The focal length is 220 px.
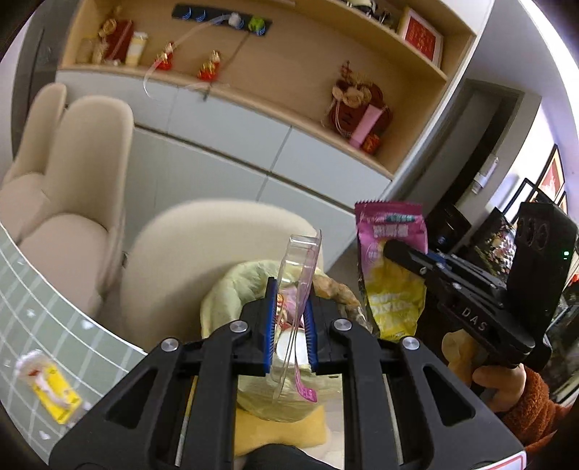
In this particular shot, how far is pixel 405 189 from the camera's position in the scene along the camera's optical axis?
7.822 feet

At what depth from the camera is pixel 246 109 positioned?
624mm

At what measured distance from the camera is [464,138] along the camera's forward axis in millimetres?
1869

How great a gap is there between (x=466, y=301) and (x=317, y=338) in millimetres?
95

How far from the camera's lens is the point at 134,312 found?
242 millimetres

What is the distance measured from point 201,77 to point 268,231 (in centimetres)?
79.9

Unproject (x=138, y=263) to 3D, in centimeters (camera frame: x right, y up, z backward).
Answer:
(-19.2, -4.3, -23.6)

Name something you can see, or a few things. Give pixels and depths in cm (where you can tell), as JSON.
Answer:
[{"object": "clear plastic blister pack", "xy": [300, 264]}, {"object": "yellow packet", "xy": [57, 389]}, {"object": "cream chair", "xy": [188, 253], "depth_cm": 28.9}, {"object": "yellow-green trash bag", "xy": [232, 289], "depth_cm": 29.9}]

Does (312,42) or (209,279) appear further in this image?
(312,42)

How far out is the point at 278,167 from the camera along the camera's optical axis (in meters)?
0.747

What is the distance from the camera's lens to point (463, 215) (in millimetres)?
1395

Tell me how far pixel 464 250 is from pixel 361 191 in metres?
1.281

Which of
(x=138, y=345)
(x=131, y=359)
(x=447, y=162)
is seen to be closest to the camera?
(x=131, y=359)

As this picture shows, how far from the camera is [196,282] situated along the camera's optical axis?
0.312 metres

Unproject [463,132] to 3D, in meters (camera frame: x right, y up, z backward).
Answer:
(2.097, 1.168, -1.824)

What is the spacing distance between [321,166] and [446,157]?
7.609ft

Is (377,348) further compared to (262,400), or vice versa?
(262,400)

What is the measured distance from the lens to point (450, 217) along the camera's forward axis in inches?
52.73
